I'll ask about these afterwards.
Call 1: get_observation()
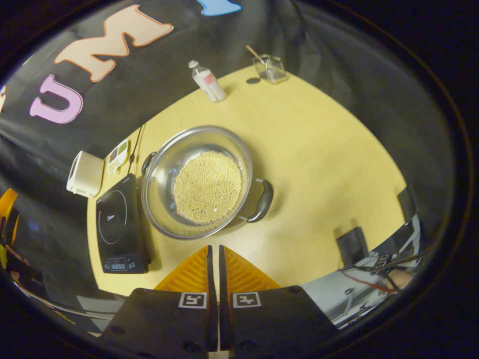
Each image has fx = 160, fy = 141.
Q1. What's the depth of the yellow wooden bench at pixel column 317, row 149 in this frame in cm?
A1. 32

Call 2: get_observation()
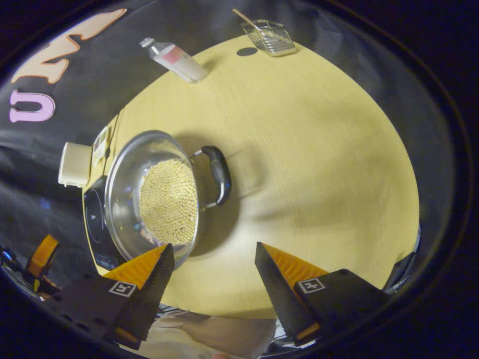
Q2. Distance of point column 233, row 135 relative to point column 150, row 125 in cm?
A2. 26

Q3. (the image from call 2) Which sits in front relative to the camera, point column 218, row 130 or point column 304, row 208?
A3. point column 304, row 208

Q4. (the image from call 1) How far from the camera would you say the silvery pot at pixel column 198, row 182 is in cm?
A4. 38

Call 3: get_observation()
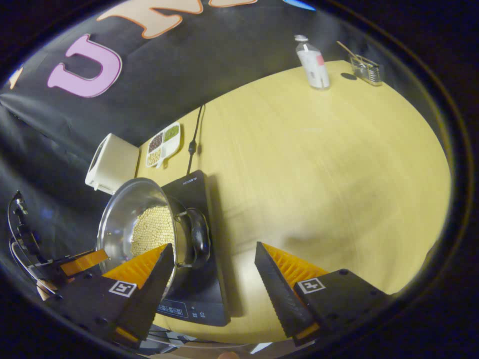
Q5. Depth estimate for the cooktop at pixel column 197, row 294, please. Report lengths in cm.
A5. 18

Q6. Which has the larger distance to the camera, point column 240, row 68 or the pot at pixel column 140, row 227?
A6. point column 240, row 68

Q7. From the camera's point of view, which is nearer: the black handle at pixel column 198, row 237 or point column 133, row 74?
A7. black handle at pixel column 198, row 237

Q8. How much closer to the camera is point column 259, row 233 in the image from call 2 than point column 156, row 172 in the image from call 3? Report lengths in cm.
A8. 23

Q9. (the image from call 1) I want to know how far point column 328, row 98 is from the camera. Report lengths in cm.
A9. 36

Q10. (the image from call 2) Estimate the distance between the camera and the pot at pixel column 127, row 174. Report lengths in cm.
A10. 29

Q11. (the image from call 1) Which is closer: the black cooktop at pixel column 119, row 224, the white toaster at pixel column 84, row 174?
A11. black cooktop

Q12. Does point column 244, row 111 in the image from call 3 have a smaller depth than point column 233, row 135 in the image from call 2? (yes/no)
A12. no

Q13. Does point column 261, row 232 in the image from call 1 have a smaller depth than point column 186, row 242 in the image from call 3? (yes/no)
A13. no

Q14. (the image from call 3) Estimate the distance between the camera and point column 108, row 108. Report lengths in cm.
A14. 35

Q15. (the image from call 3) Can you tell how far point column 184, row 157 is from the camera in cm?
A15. 42

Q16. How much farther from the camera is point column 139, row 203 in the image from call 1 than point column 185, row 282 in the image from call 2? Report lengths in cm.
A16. 17

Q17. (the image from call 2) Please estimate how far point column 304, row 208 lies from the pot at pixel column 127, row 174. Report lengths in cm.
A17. 35

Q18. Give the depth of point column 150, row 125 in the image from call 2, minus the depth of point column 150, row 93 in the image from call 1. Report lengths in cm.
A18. -12

